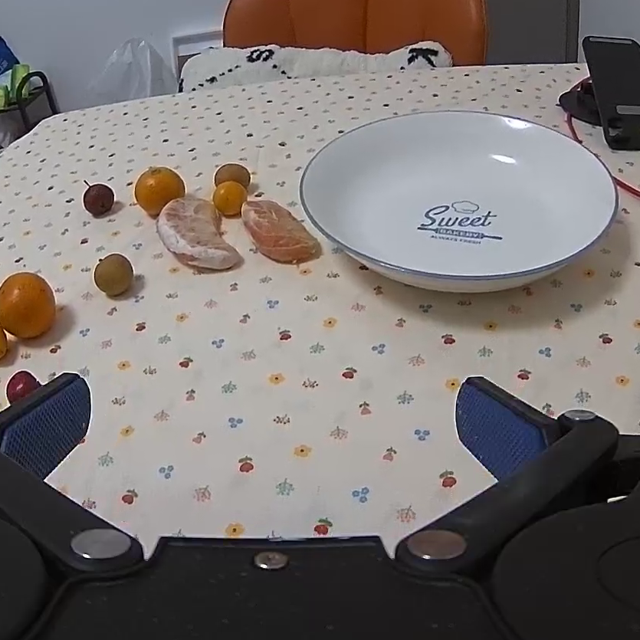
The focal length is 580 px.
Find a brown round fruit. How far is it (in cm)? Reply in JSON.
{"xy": [115, 274], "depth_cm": 36.1}
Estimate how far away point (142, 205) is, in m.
0.44
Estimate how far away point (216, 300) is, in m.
0.35
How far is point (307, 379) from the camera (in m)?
0.29
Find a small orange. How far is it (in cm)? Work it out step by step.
Location: (158, 184)
Endpoints: (138, 203), (176, 173)
Size in the image = √((176 − 138)² + (203 − 173)²) = 48 px
Physical size ≈ 3.8 cm
Distance from the camera = focal length × physical size / size in the image = 580 × 3.8 / 48 = 45.9 cm
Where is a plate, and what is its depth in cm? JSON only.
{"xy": [460, 201], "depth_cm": 38.7}
